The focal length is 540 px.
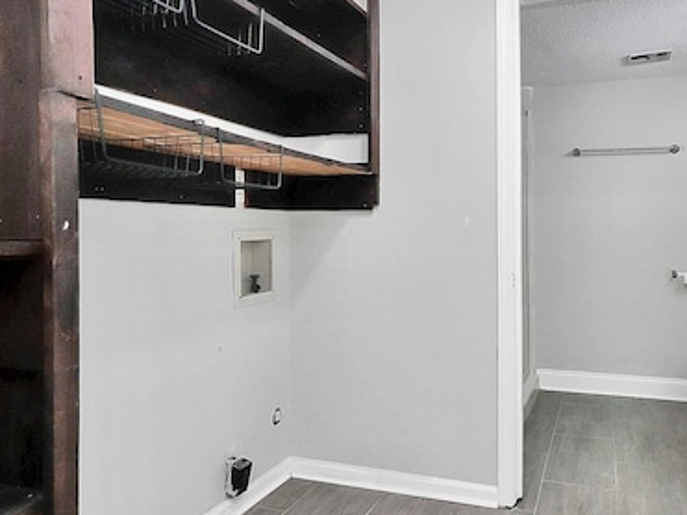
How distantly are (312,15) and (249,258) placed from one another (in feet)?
3.44

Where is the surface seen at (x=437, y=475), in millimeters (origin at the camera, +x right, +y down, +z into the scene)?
(414, 927, 2316)

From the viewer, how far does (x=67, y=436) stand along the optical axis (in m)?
0.76

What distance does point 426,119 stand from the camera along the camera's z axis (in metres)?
2.27

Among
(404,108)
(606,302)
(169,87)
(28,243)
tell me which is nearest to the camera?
(28,243)

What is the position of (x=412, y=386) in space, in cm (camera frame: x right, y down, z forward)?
(31, 56, 236)

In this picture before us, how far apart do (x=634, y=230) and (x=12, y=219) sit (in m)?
3.84

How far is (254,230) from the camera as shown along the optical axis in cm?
233

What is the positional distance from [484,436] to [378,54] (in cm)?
168

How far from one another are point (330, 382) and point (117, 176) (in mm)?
1308

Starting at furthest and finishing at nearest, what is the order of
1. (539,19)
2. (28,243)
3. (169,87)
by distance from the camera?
(539,19) > (169,87) > (28,243)

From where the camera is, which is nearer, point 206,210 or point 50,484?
point 50,484

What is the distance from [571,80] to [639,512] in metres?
2.90

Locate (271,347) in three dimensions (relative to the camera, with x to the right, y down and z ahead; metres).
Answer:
(-0.30, 0.39, 2.48)

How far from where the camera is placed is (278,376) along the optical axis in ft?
8.29

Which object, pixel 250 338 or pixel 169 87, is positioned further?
pixel 250 338

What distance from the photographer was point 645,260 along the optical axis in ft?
11.9

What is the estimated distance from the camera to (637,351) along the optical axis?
3647 millimetres

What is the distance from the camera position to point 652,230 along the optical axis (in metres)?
3.60

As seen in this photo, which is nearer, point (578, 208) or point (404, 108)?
point (404, 108)

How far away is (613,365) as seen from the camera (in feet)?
12.2

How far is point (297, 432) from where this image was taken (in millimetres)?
2601

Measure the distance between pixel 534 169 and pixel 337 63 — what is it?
2.37 meters
